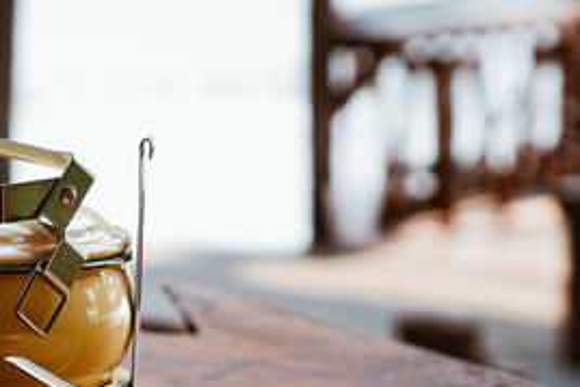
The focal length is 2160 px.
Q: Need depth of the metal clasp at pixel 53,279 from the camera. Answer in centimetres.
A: 87.4 centimetres
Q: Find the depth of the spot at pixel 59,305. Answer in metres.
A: 0.883 metres
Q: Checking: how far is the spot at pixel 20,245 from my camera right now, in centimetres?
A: 88.8 centimetres
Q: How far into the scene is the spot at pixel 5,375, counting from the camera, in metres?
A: 0.889 metres
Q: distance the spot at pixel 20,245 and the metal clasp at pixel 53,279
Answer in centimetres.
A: 2.4 centimetres
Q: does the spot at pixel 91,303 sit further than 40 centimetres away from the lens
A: Yes
